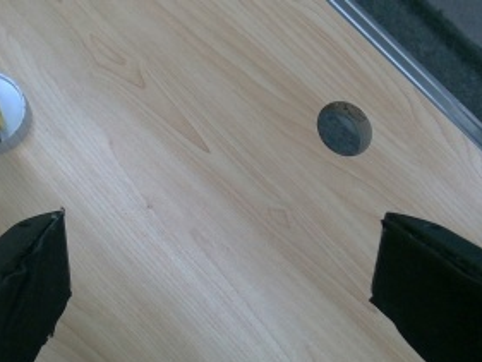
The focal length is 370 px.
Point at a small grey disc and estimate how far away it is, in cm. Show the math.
Pixel: (343, 127)
Edge pixels: (324, 108), (364, 148)
Span in pixels = √((364 - 324)² + (148 - 108)²) = 57 px
Real span ≈ 4.8 cm
Distance = focal length · real span / span in pixels = 370 · 4.8 / 57 = 31.2 cm
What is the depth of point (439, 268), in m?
0.073
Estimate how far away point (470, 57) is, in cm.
115.2
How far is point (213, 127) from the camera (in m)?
0.294
